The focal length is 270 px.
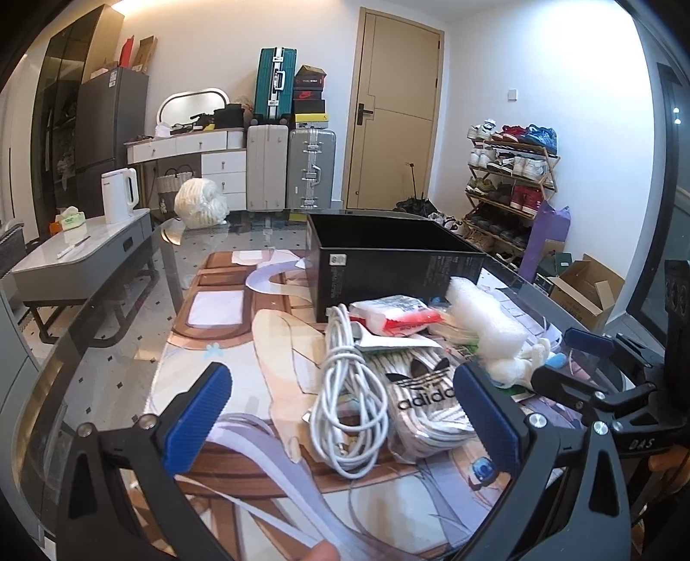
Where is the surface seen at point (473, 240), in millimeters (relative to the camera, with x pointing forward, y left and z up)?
(1848, -1000, 359)

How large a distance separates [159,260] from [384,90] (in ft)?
8.384

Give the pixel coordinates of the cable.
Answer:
(349, 397)

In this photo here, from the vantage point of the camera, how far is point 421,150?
7.859 feet

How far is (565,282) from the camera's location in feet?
3.290

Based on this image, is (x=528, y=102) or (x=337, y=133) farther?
(x=337, y=133)

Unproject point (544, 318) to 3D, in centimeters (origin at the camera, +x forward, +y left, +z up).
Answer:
(28.9, -28.0, -4.4)

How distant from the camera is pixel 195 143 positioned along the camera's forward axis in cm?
148.0

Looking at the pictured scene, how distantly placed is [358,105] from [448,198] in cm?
124.4

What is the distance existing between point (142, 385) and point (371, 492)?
179 millimetres

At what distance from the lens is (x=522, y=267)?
4.318ft

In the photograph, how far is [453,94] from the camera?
1.980 meters

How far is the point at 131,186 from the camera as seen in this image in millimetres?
783

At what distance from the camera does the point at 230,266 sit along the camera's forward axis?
334 millimetres

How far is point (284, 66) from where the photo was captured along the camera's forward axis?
1385mm

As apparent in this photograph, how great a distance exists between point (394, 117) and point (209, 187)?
7.714 ft

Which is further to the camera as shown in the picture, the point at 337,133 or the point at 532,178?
the point at 337,133

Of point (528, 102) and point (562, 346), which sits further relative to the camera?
point (528, 102)
